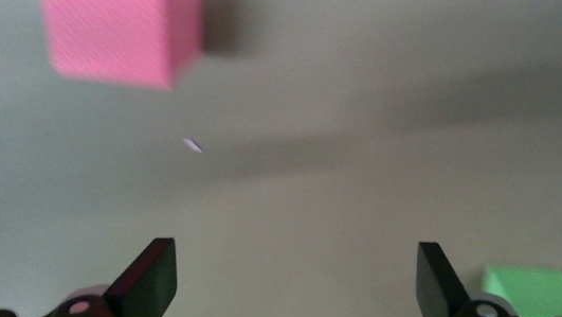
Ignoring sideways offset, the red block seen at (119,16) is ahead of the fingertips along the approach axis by 4.3 cm.
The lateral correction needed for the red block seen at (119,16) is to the left.
